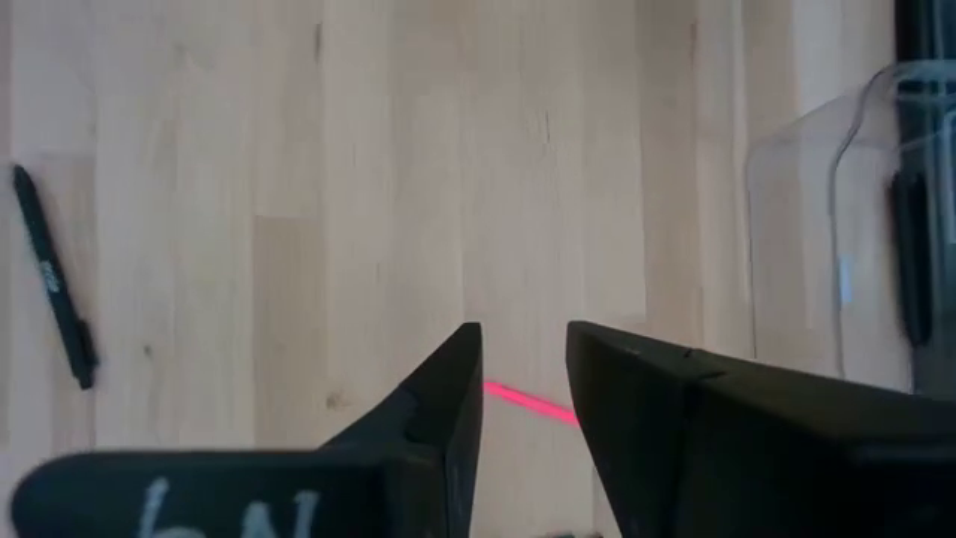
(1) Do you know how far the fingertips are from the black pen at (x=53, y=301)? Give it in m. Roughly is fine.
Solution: About 0.33 m.
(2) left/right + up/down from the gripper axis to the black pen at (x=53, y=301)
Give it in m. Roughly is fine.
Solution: 0.27 m left; 0.07 m down.
